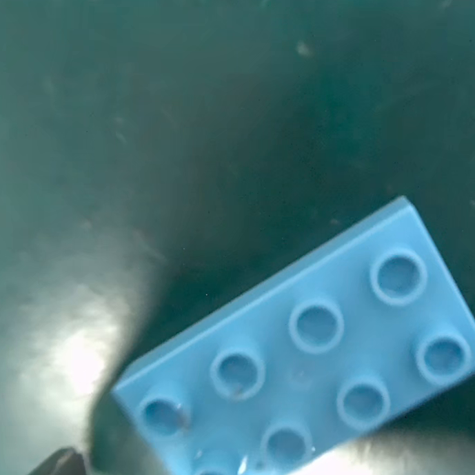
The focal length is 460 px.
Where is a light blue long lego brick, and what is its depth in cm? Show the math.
Position in the image: (350, 338)
Endpoints: (158, 456), (451, 277)
Apparent size = √((451 − 158)² + (456 − 277)²) = 343 px
True size ≈ 6.2 cm
Distance = focal length × true size / apparent size = 460 × 6.2 / 343 = 8.3 cm
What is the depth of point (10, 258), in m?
0.090
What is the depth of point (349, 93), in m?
0.083
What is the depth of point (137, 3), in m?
0.081
